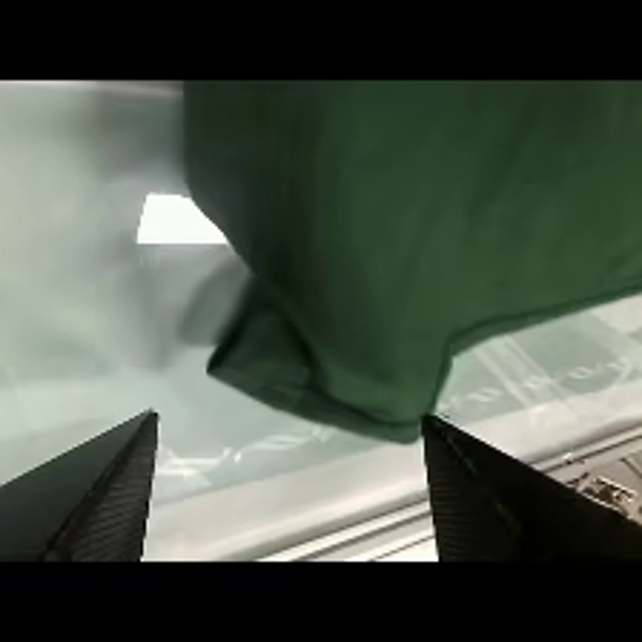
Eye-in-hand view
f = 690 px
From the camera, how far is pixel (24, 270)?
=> 14 cm
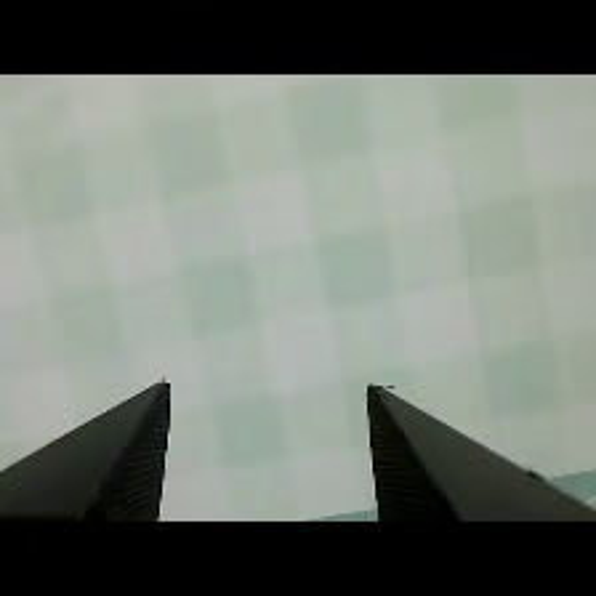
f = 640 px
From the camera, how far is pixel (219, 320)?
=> 36 cm
